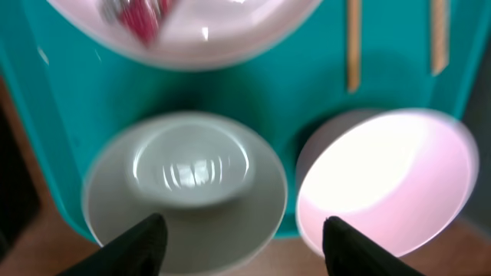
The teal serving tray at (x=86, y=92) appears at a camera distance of 0.170 m.
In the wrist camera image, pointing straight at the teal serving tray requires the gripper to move up.
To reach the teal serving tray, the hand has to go left.
